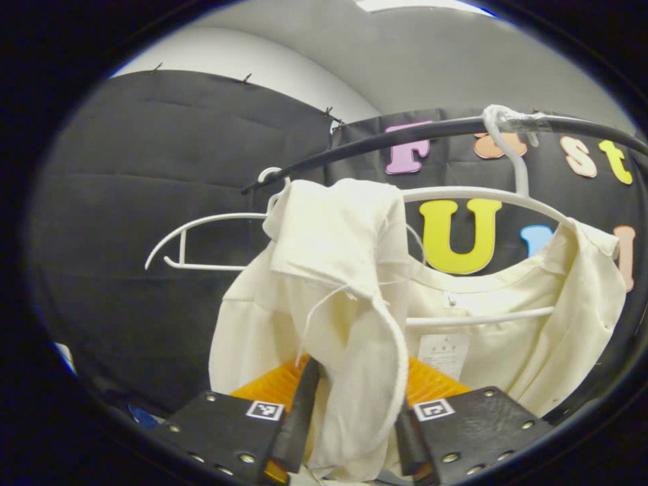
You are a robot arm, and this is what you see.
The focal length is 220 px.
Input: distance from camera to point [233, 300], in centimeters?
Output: 11.8 centimeters.
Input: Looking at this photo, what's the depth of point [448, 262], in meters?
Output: 0.680 meters.
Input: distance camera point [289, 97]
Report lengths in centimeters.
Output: 106.3 centimeters.
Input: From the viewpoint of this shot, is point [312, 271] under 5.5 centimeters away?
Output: No.
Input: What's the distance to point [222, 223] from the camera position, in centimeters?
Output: 79.5 centimeters.
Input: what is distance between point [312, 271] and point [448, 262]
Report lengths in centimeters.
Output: 75.8 centimeters.
